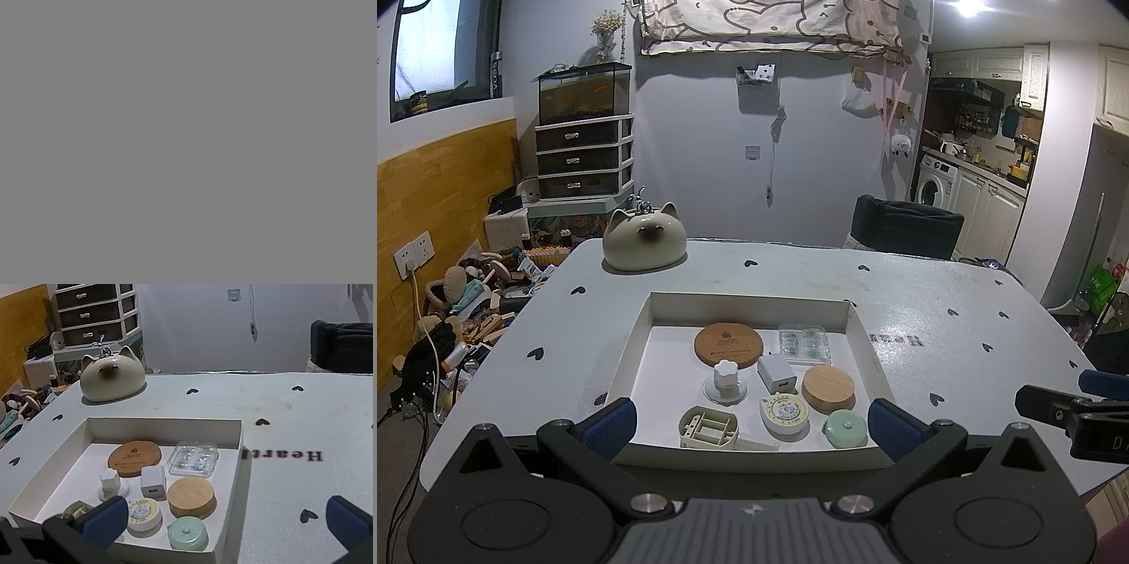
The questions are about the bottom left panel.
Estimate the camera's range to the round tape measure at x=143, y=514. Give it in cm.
Looks like 39.0 cm.
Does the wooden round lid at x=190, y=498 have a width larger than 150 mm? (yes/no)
no
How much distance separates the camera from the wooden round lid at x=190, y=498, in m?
Close to 0.412 m.
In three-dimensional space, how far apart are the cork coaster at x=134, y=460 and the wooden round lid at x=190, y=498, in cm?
Around 15.4 cm, point to point.
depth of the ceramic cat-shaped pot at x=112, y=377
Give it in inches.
I'd estimate 28.1 in.
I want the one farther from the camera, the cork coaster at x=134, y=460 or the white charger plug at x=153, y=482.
It's the cork coaster.
